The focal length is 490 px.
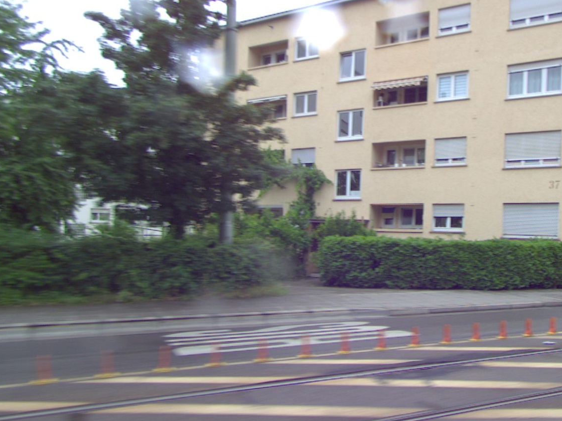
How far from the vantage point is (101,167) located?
11.3 m

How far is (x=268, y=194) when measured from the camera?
26.1 metres

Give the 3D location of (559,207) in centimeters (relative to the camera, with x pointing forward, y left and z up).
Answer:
(1780, -1079, 14)

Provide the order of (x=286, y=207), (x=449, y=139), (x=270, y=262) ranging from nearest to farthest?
(x=270, y=262) → (x=449, y=139) → (x=286, y=207)

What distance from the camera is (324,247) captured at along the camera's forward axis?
1786 centimetres

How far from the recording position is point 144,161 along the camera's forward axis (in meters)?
11.3

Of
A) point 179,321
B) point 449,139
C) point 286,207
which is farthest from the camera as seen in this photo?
point 286,207

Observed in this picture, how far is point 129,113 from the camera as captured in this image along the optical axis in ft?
36.2

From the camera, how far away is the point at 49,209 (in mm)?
21003

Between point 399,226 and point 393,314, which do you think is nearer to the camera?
point 393,314

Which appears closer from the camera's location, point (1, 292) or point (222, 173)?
point (1, 292)

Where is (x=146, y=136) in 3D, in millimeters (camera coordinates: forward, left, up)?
(10430, 2630, 1402)

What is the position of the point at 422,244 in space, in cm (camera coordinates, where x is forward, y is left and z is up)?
(1557, -464, -107)

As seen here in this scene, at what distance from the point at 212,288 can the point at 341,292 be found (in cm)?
333

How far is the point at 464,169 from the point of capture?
65.9ft

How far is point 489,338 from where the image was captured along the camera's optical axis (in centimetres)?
736

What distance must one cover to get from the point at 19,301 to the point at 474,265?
40.1ft

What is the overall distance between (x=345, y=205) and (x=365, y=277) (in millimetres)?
7354

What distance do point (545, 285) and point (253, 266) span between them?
33.2ft

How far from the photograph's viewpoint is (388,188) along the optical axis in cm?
2212

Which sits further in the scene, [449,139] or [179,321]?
[449,139]

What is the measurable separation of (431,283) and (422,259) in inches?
32.3

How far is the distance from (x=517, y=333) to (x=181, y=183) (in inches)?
341
